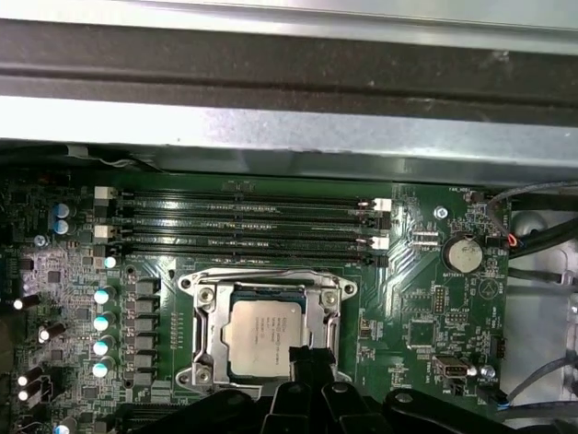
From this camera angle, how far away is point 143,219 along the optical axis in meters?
0.204

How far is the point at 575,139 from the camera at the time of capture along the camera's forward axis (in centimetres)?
6.3

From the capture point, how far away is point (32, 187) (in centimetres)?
20.3

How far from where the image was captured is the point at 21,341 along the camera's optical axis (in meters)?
0.203

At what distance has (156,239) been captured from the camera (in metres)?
0.206

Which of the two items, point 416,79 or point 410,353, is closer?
point 416,79

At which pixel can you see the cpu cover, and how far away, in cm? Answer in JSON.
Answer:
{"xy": [207, 313], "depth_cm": 20.6}

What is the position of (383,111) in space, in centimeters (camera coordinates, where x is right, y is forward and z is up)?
(1.6, 6.1, 1.8)

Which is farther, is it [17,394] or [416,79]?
[17,394]

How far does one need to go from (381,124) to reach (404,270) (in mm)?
168

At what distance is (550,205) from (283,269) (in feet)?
0.585

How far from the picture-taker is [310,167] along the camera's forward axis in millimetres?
173

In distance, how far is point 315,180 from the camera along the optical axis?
0.202 meters

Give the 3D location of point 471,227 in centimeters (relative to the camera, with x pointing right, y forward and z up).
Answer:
(10.9, 21.5, -0.6)

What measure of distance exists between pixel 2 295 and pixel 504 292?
0.293 m

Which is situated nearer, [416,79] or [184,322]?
[416,79]

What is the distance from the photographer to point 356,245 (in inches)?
8.19
